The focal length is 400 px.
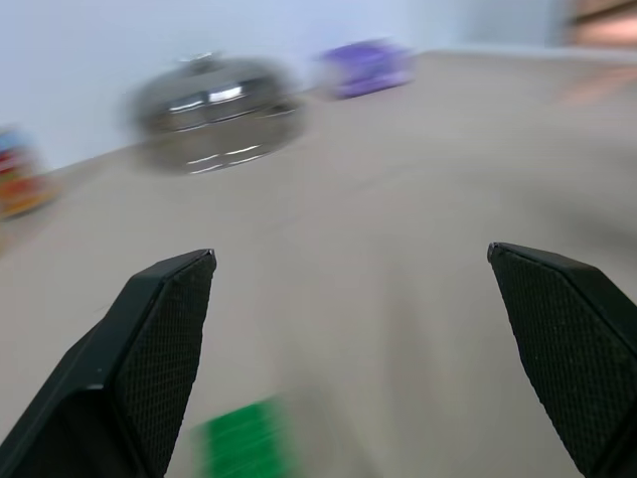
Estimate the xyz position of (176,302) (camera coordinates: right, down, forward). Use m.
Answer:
(-0.027, 0.012, 0.075)

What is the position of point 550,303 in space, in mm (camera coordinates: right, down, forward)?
(45, 12, 76)

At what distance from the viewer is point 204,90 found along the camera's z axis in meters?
0.490

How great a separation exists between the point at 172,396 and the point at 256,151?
0.457 meters

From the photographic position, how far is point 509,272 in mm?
92

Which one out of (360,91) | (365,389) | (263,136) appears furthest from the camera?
(360,91)

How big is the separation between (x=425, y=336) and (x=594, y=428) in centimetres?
15.9

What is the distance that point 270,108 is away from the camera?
1.656 feet

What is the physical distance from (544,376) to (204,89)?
0.503m

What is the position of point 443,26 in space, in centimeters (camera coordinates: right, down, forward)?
(27.8, -47.3, 87.2)

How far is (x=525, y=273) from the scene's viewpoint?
0.085 m

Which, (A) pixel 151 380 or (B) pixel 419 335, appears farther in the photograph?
(B) pixel 419 335

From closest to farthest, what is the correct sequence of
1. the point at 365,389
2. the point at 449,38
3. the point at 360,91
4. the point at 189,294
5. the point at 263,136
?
the point at 189,294, the point at 365,389, the point at 263,136, the point at 360,91, the point at 449,38

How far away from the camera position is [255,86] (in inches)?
19.92

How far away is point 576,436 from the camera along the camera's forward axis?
6.7 centimetres

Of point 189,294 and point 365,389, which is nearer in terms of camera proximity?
point 189,294

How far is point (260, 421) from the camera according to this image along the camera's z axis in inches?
6.10

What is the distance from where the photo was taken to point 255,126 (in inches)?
19.54

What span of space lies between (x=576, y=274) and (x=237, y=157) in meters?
0.463

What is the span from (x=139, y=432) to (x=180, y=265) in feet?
0.108

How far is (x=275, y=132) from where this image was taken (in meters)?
0.514

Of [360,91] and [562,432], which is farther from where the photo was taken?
[360,91]
